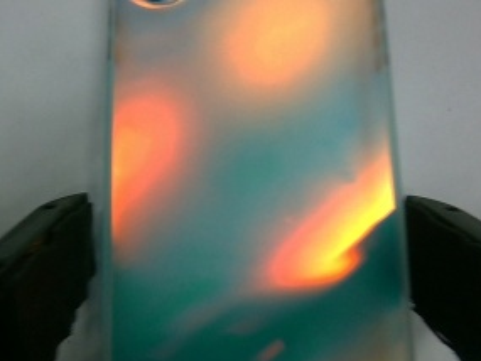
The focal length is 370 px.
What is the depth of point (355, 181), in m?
0.09
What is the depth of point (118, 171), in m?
0.09
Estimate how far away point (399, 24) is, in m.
0.11
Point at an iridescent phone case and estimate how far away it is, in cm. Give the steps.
Pixel: (255, 301)
Edge pixels: (112, 202), (395, 202)
Size in pixels = 395 − 112 = 283 px
Physical size ≈ 6.6 cm
Depth = focal length × physical size ÷ size in pixels = 370 × 6.6 ÷ 283 = 8.6 cm
